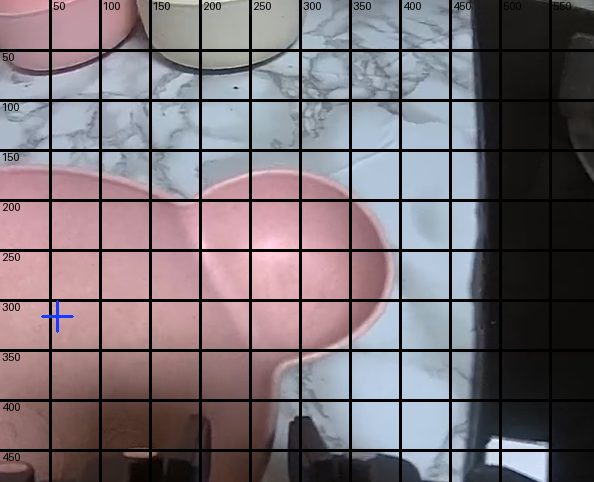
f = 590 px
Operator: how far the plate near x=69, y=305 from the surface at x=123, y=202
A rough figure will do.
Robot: around 4 centimetres
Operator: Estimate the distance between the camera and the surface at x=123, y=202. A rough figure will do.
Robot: around 19 centimetres
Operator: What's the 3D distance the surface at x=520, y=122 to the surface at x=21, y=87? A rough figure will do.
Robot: around 32 centimetres
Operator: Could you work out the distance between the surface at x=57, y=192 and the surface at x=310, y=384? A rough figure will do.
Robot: around 12 centimetres
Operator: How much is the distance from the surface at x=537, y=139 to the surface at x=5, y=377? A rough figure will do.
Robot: around 29 centimetres
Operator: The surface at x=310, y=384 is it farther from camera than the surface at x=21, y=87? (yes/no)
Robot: no
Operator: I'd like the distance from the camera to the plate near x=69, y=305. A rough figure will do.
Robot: around 19 centimetres
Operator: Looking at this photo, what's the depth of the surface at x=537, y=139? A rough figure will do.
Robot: around 31 centimetres
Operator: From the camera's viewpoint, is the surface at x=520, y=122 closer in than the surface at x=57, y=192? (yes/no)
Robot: no
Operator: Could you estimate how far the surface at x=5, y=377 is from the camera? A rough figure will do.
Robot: around 19 centimetres
